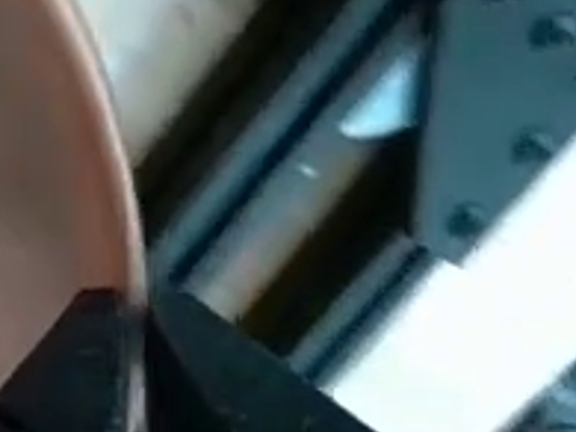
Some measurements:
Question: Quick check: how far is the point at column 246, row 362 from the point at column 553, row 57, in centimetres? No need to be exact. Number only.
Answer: 14

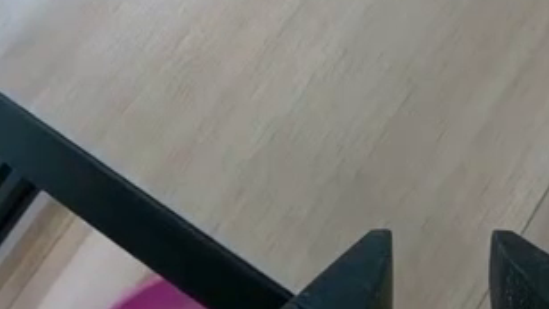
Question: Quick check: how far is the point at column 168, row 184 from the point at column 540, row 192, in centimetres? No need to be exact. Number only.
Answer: 10

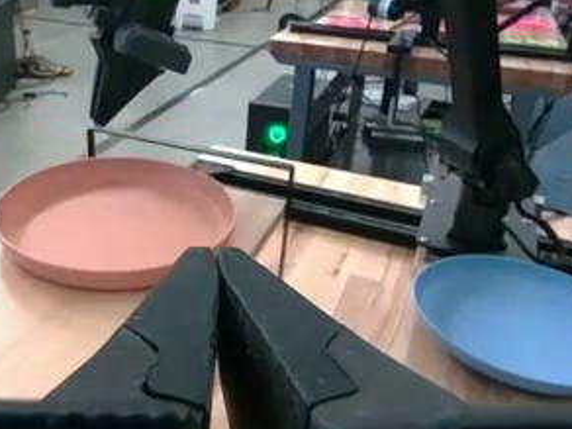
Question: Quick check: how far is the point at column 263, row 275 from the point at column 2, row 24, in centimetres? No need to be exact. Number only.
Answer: 381

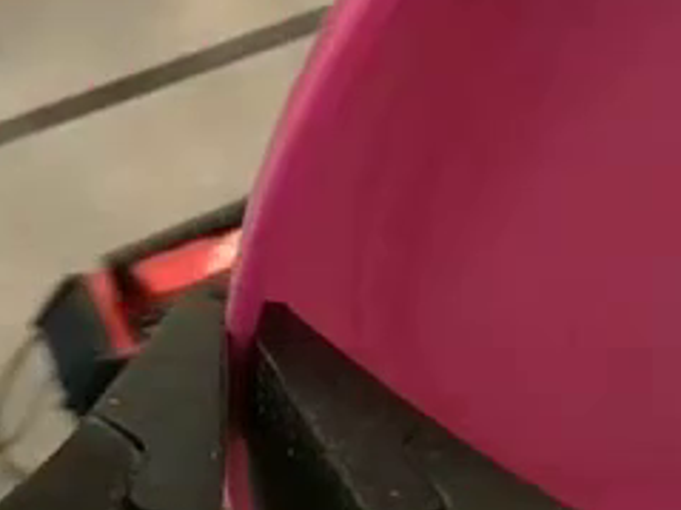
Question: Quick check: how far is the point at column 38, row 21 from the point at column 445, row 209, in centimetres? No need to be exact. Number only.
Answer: 210

